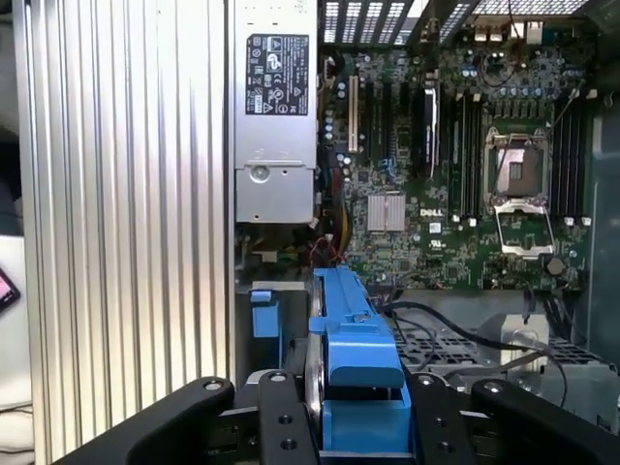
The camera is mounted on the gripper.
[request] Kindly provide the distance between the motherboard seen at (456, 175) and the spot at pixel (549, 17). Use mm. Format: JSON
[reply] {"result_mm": 192}
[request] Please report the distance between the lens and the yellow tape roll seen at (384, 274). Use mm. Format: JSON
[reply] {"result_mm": null}
